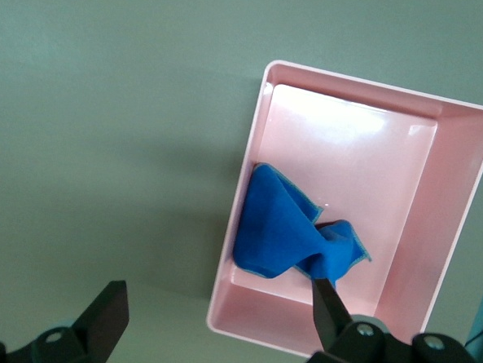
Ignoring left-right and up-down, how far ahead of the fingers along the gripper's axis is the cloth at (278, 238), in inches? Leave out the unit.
8.3
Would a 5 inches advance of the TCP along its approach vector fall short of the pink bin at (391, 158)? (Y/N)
Y
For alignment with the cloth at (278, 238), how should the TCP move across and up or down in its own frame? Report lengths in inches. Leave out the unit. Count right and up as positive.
[2.2, -1.9]
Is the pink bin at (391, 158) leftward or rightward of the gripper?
right
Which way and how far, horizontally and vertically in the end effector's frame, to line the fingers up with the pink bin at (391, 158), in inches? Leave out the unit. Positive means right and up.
[8.4, 1.7]
